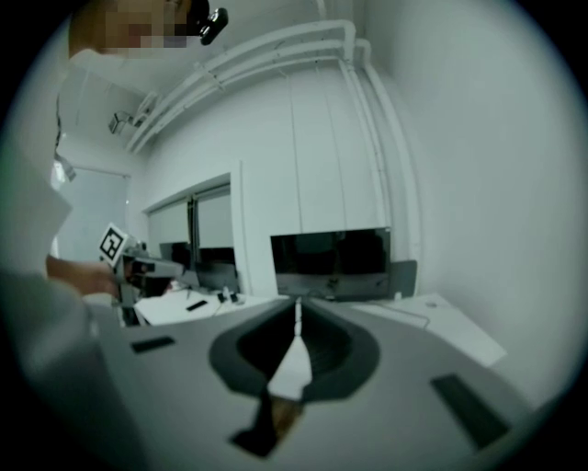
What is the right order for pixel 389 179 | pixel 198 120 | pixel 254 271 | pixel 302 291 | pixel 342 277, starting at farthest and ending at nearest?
pixel 198 120, pixel 254 271, pixel 389 179, pixel 302 291, pixel 342 277

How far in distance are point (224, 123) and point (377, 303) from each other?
2.017m

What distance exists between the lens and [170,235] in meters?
1.558

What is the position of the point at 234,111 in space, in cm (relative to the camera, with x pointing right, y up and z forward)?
(-65.4, 123.4, 109.4)

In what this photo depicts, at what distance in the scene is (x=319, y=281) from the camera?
0.702 metres

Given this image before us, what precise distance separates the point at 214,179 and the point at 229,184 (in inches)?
6.07

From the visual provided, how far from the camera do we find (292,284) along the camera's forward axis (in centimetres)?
74.7

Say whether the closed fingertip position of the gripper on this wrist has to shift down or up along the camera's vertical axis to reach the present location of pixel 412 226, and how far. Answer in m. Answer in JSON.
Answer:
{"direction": "up", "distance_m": 0.082}

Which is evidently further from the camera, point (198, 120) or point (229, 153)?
point (198, 120)

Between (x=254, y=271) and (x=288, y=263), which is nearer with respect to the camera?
(x=288, y=263)

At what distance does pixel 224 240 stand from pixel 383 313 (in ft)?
4.727

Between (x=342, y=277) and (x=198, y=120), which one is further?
(x=198, y=120)

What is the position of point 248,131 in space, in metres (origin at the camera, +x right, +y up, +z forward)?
(-0.445, 0.900, 1.048)

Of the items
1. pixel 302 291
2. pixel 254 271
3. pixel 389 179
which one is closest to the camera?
pixel 302 291

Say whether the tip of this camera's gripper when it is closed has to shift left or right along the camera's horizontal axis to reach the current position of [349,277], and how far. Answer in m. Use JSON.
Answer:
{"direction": "right", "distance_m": 0.265}

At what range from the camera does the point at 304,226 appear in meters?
0.950

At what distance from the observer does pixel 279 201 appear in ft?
3.238

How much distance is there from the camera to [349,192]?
871 millimetres

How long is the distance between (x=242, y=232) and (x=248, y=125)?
974 millimetres

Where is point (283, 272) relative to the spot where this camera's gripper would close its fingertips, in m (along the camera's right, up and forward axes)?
(-0.075, -0.177, 0.648)

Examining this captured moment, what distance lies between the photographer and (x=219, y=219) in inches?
52.73

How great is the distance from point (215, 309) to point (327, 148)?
53.25 inches

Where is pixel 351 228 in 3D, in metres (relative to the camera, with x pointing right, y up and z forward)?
(0.349, 0.019, 0.876)

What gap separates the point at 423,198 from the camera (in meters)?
0.718

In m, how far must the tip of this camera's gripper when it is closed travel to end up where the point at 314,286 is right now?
0.659

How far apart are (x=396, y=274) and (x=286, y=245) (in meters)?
0.657

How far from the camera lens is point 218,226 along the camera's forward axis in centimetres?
134.3
